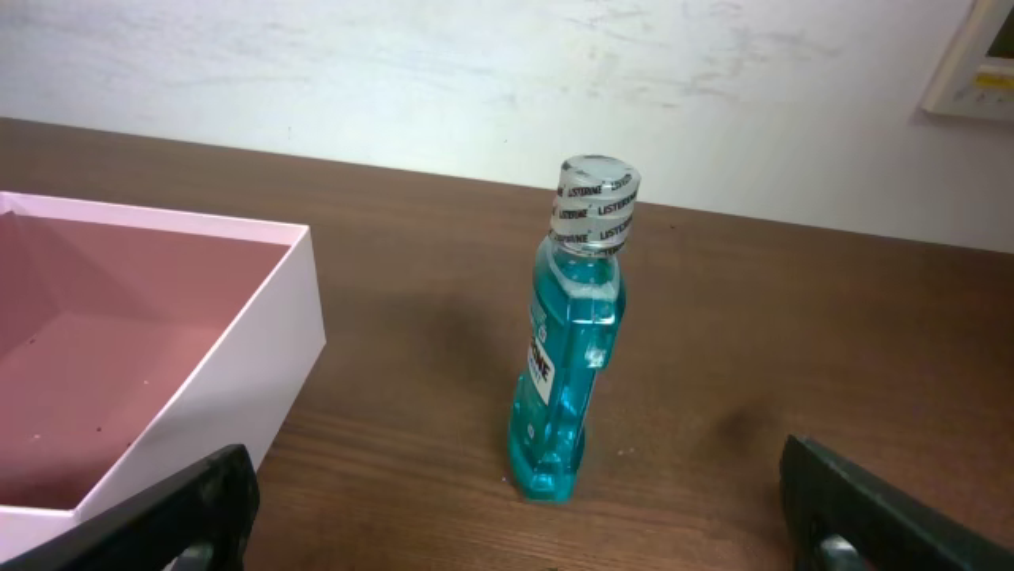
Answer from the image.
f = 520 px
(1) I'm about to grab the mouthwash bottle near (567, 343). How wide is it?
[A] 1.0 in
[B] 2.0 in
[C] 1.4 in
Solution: C
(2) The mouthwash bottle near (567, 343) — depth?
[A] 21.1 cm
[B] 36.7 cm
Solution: A
